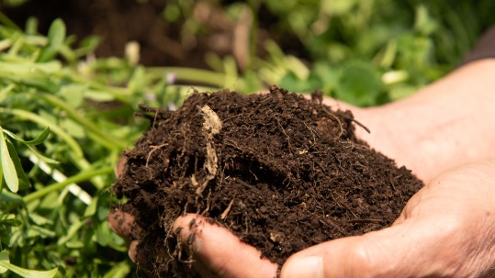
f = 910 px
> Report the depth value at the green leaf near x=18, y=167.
Approximately 40.5 cm.
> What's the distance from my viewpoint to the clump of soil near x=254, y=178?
Approximately 39.5 cm.
